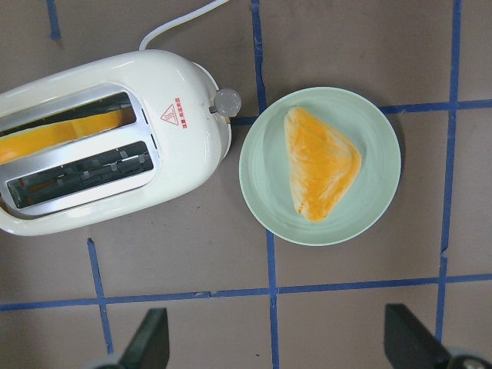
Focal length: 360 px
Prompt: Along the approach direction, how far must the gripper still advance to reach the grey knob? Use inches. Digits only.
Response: 6.4

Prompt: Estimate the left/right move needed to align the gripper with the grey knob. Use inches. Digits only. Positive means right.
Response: -1.2

